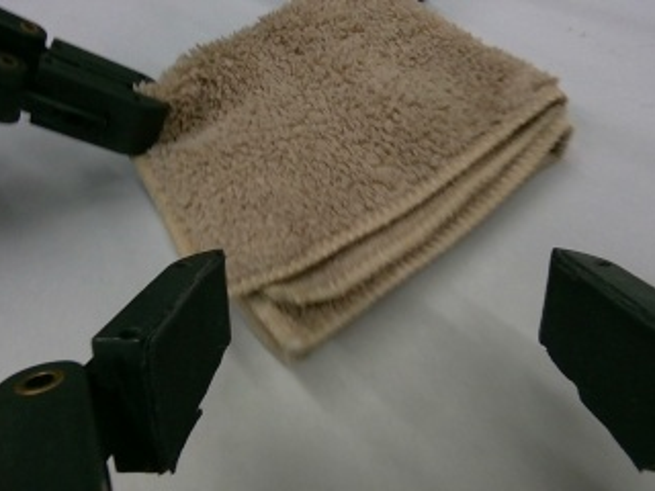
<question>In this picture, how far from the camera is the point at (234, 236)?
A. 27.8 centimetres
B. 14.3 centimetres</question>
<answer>B</answer>
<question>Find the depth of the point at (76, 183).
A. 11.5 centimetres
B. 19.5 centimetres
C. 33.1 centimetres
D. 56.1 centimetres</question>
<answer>B</answer>
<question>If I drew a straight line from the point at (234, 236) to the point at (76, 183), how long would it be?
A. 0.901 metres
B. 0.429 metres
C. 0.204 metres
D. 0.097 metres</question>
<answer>D</answer>
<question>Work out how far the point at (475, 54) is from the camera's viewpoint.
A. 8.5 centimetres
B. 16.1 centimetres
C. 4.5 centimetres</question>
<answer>B</answer>
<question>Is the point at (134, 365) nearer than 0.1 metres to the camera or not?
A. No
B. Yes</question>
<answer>B</answer>
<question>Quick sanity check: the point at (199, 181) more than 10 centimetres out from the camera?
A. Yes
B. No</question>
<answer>A</answer>
